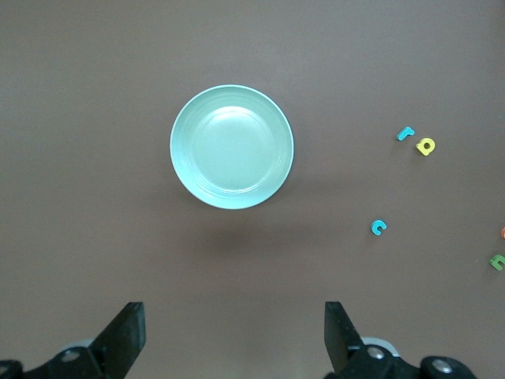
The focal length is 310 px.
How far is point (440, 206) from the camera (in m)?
0.527
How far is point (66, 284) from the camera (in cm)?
57.8
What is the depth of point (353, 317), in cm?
58.1
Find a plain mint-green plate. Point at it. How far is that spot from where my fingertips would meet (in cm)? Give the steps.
Where the fingertips would meet: at (235, 308), depth ≈ 16.4 cm
Plain mint-green plate: at (232, 137), depth ≈ 50.3 cm
Forward = object depth - fingertip depth = 50.3 - 16.4 = 33.9 cm
Right of the fingertips ≈ -2.7 cm
Down from the fingertips ≈ -15.3 cm
Straight-line distance = √(forward² + right² + down²) = √(33.9² + (-2.7)² + (-15.3)²) = 37.3 cm
